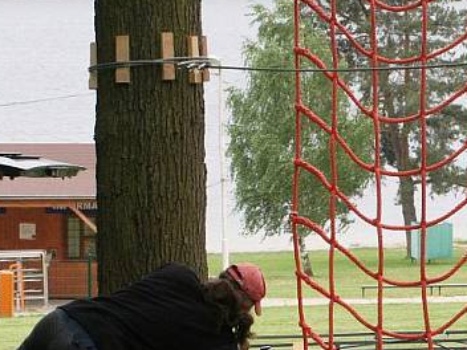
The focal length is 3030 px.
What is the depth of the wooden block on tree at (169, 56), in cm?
1342.7
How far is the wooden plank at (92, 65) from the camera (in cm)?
1379.2
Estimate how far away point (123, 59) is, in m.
13.471
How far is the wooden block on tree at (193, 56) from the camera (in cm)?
1350.0
